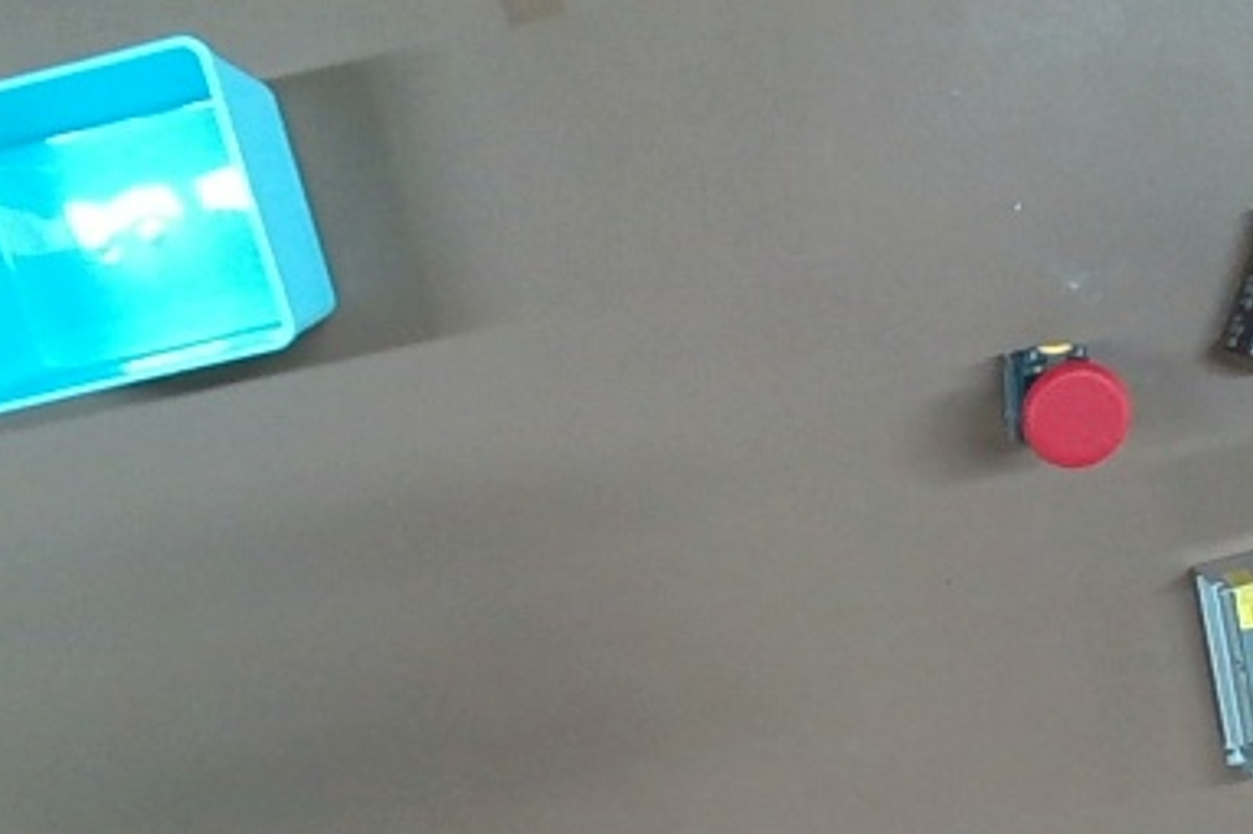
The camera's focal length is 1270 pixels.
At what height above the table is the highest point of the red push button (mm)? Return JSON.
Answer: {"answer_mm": 75}
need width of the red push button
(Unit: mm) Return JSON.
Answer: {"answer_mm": 39}
